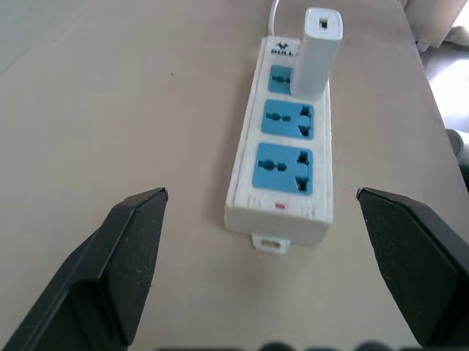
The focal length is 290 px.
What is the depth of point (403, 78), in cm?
28.2
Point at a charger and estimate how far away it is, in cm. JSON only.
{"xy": [316, 51], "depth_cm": 17.3}
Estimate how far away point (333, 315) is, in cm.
15.4
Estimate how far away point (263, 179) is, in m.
0.162
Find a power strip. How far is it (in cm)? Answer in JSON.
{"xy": [285, 147], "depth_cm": 17.5}
